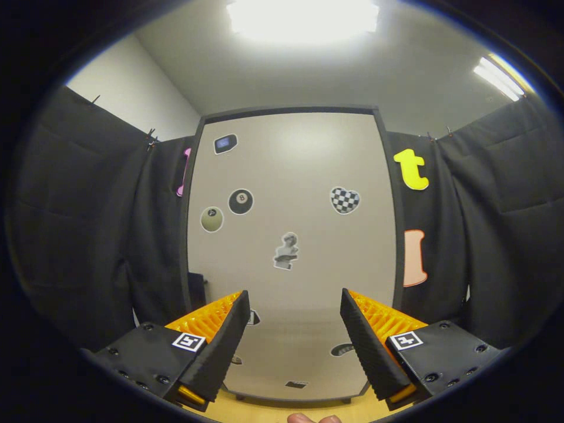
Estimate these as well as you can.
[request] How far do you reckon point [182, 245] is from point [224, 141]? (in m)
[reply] 0.234
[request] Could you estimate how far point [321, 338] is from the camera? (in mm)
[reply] 248
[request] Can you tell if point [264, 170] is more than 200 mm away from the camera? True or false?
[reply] True.
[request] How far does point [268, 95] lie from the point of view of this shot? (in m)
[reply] 1.792
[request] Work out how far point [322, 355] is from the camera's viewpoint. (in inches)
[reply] 9.5
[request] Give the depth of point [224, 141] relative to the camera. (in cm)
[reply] 33.1
